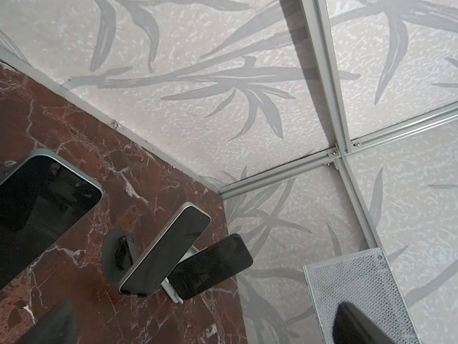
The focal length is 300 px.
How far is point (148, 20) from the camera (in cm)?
42.9
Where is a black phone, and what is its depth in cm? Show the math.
Location: (222, 260)
Edge pixels: (173, 286), (246, 247)
Size in pixels = sqrt((246 - 173)^2 + (286 - 247)^2) = 83 px
Actual size: about 14.5 cm
Distance from the camera = focal length * actual size / size in pixels = 300 * 14.5 / 83 = 52.4 cm
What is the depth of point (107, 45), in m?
0.45
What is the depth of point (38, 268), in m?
0.34
